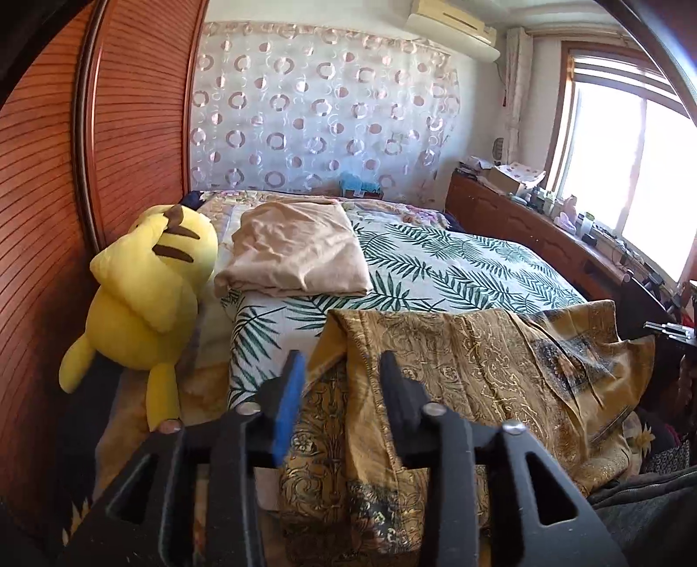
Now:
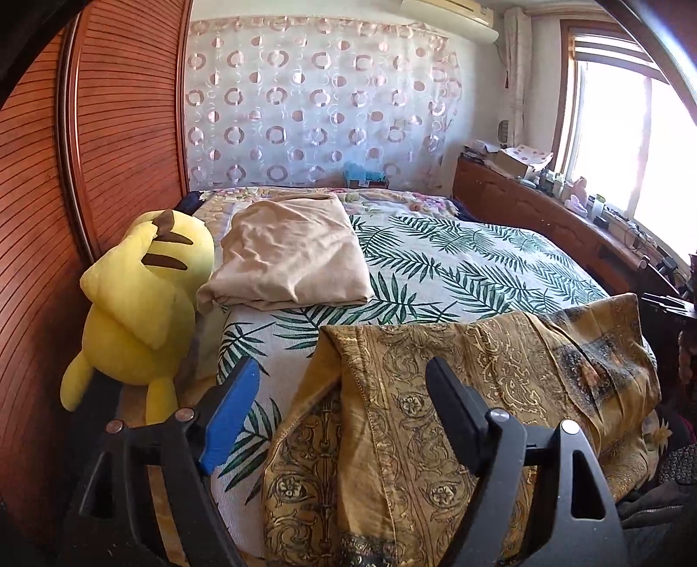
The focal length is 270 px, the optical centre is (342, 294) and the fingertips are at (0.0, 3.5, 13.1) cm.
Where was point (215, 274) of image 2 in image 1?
[232, 263]
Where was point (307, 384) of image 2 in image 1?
[317, 356]
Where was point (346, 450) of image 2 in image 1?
[353, 410]
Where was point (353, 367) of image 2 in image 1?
[357, 341]
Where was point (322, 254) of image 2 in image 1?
[327, 251]
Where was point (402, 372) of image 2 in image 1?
[399, 349]
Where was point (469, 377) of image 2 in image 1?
[455, 357]
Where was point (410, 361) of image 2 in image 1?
[405, 341]
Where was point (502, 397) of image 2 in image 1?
[484, 377]
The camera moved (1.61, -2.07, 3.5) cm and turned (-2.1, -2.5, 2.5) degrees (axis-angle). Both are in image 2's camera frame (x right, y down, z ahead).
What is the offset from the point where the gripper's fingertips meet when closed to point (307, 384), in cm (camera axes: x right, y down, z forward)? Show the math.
In image 1: (317, 356)
Lens distortion: too large to triangulate
Depth ≈ 18.5 cm
Right of the camera ≈ -2.5 cm
Down from the camera ≈ 6.5 cm
Offset = (right, down, depth) - fingertips = (-2.5, 6.5, 18.5) - (0.0, 3.5, 13.1) = (-2.5, 3.0, 5.4) cm
Would the fingertips close on that exact spot? no
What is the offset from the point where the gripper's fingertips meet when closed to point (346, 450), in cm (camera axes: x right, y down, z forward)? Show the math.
In image 1: (353, 410)
Lens distortion: too large to triangulate
Depth ≈ 14.4 cm
Right of the camera ≈ 0.3 cm
Down from the camera ≈ 9.5 cm
Offset = (right, down, depth) - fingertips = (0.3, 9.5, 14.4) - (0.0, 3.5, 13.1) = (0.3, 6.0, 1.3) cm
Would the fingertips close on that exact spot? no
